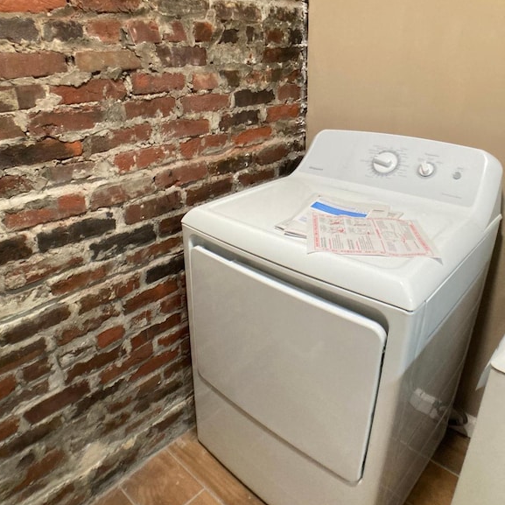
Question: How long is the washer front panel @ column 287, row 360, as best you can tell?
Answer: Somewhere around 23.7 inches.

